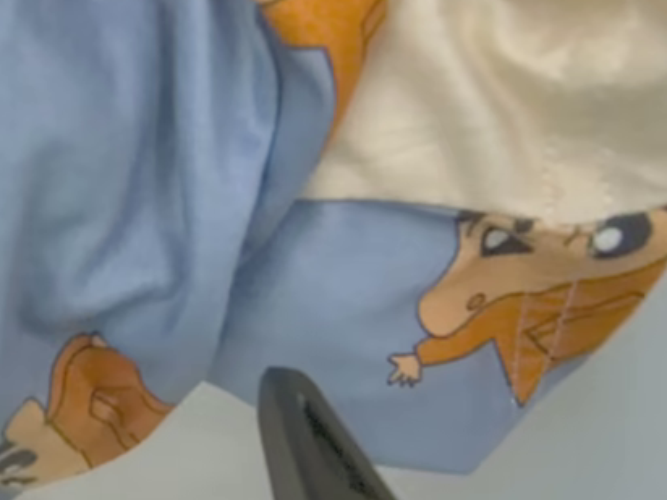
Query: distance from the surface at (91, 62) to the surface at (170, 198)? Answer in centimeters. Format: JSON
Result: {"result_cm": 2}
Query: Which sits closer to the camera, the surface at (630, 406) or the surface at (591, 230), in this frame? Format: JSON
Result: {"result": "surface at (591, 230)"}
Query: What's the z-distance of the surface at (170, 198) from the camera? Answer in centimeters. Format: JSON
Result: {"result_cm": 10}
